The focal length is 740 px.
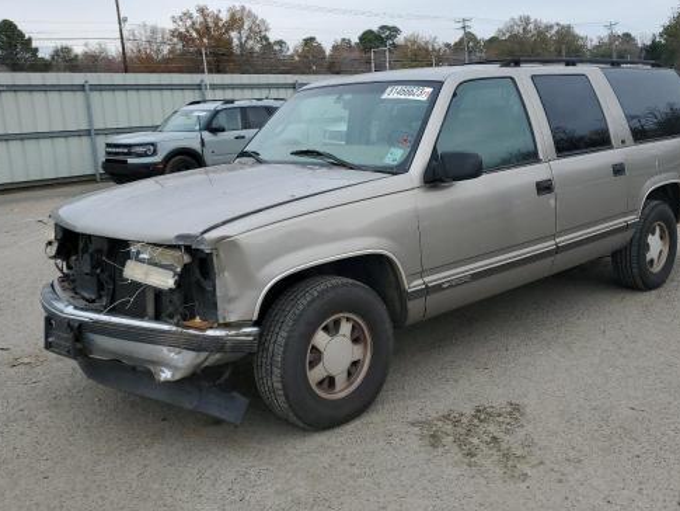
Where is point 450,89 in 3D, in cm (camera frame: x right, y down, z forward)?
(65, -98, 432)

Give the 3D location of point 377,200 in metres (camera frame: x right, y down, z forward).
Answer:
(0.20, -0.29, 3.82)

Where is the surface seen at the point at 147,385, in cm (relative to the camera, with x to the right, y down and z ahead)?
(-93, 63, 360)

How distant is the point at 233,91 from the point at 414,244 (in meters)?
16.7

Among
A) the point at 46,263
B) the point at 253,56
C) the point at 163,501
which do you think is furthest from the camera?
the point at 253,56

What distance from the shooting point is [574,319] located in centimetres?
538

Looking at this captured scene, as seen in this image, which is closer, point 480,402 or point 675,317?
point 480,402

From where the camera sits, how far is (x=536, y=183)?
4.64 meters

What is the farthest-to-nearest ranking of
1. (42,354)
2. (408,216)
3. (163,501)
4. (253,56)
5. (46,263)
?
1. (253,56)
2. (46,263)
3. (42,354)
4. (408,216)
5. (163,501)

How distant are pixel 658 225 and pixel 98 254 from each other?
4339 millimetres

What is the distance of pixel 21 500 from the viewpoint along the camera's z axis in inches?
130

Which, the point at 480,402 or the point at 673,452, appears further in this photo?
the point at 480,402

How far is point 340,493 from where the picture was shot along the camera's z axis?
3227 millimetres

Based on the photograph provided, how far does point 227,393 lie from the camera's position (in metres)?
3.52

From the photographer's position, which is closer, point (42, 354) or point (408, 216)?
point (408, 216)

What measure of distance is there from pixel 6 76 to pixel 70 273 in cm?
1291

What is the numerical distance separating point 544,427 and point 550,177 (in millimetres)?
1742

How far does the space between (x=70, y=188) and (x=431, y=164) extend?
13492mm

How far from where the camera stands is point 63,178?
650 inches

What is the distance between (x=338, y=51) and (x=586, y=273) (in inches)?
2346

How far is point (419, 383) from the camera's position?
435cm

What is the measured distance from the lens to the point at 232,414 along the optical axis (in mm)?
3449

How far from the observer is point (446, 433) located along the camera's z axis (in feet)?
12.2
